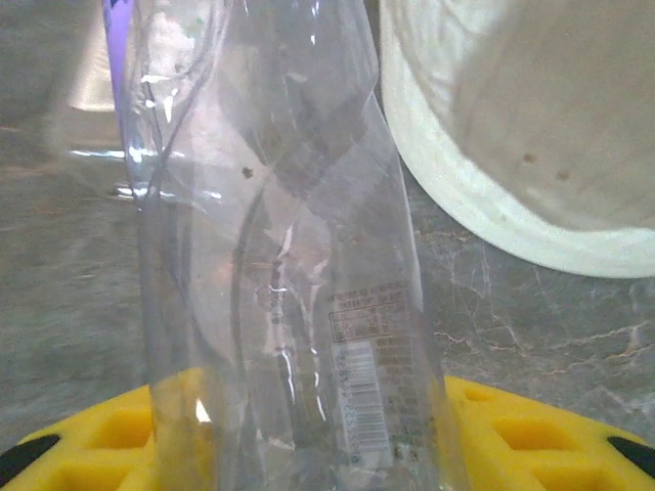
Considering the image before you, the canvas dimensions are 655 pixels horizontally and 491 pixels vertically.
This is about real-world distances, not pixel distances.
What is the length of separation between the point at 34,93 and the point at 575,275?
12.89 inches

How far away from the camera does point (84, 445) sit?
0.061 meters

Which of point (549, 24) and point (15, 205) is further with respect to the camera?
point (15, 205)

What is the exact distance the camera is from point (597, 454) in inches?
2.31

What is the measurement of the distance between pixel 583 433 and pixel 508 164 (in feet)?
0.306

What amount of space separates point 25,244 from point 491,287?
24.5 centimetres

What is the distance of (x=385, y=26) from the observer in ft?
0.537

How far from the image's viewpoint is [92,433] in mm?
65

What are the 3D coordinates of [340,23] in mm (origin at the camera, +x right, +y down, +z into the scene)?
(5, -135, 246)

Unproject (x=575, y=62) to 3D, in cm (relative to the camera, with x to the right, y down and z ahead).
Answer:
(5.4, -4.0, 8.8)

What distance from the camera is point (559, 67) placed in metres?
0.092

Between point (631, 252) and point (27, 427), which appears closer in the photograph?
point (631, 252)

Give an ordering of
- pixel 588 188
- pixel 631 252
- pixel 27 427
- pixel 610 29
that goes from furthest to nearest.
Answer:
1. pixel 27 427
2. pixel 631 252
3. pixel 588 188
4. pixel 610 29

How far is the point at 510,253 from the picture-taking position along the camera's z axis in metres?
0.196

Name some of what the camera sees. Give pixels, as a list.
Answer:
- tall clear bottle [297,307]

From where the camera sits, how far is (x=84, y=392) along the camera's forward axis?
0.188m

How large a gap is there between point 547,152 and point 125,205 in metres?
0.204

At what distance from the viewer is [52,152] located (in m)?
0.233
